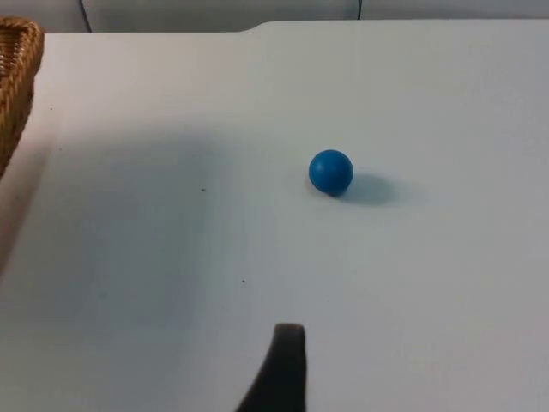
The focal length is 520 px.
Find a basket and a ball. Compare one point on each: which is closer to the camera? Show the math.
Basket: at (16, 86), depth ≈ 44.1 cm
Ball: at (332, 172), depth ≈ 50.0 cm
Comparison: 44.1 < 50.0
Answer: basket
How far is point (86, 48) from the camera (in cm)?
71.8
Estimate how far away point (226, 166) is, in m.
0.56
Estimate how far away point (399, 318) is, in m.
0.43
